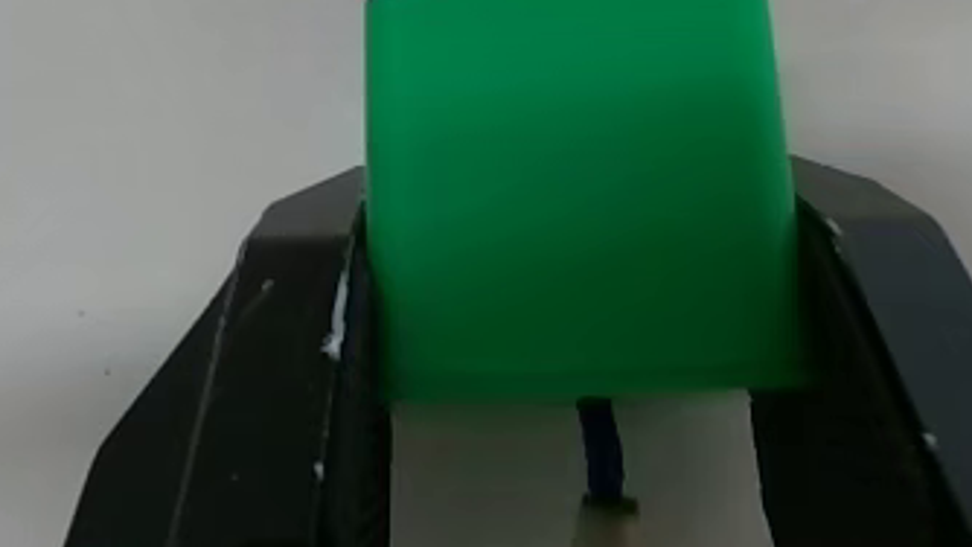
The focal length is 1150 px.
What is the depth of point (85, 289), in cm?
9.9
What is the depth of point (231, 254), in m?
0.099
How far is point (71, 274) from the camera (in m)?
0.099
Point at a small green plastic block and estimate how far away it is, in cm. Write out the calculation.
Position in the image: (580, 208)
Endpoints: (369, 196), (790, 178)
Apparent span = sqrt((790 - 369)^2 + (196 - 178)^2) = 421 px
Physical span: about 2.8 cm
Distance = focal length * physical span / apparent span = 1150 * 2.8 / 421 = 7.6 cm
